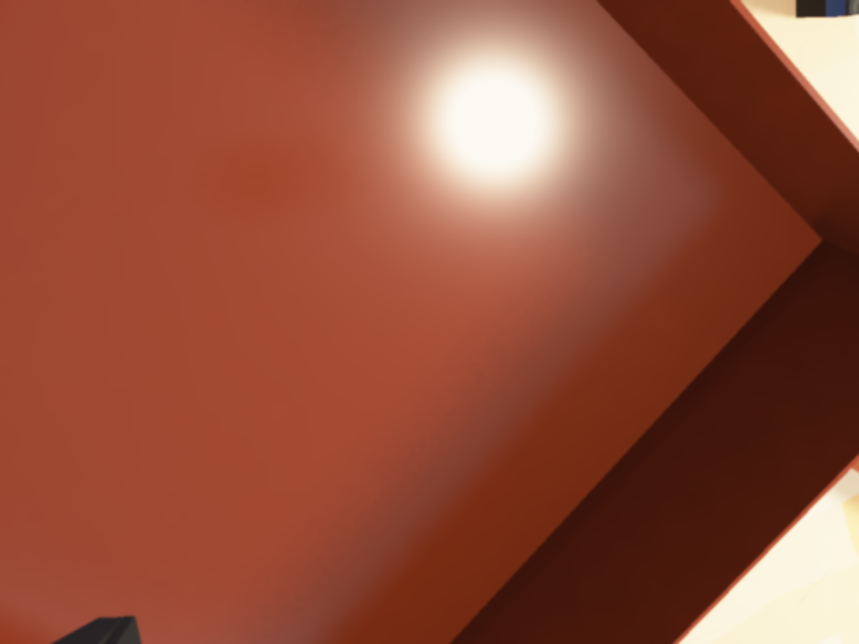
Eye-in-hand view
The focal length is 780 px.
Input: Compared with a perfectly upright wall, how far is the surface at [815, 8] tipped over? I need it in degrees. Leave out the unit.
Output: 0
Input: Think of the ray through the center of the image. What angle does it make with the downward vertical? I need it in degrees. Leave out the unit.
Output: 21
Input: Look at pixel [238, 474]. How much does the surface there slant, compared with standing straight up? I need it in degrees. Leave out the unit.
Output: 90
